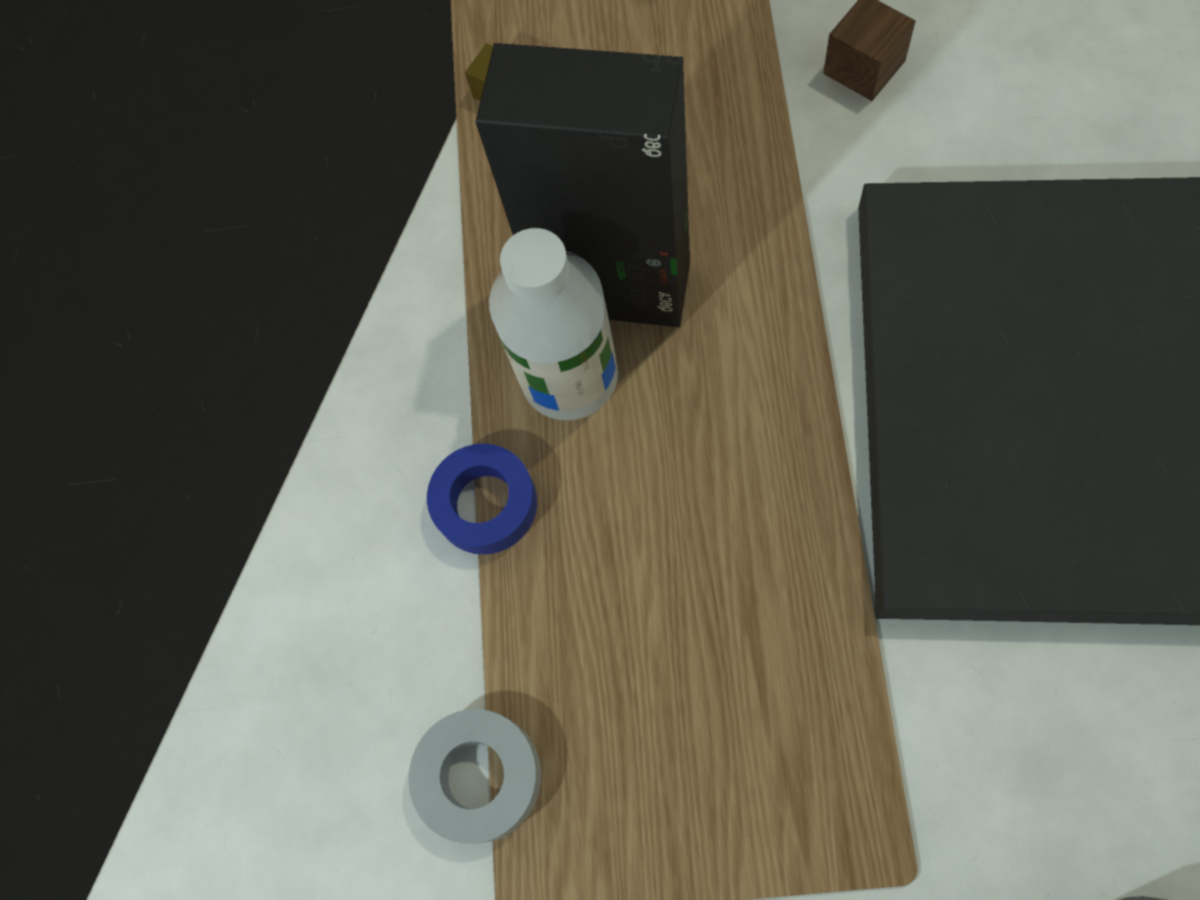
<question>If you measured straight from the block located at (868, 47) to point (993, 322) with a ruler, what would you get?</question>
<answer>Roughly 18.2 cm.</answer>
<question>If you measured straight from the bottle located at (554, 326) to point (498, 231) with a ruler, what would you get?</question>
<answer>Roughly 16.4 cm.</answer>
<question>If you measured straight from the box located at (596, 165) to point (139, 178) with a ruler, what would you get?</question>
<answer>Roughly 131.5 cm.</answer>
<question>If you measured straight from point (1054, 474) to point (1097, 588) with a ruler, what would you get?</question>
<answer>Roughly 6.0 cm.</answer>
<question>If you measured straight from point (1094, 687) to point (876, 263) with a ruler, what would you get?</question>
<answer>Roughly 24.5 cm.</answer>
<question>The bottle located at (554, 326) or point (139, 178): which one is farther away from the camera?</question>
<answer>Point (139, 178).</answer>
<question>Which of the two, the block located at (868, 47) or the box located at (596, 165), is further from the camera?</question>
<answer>The block.</answer>
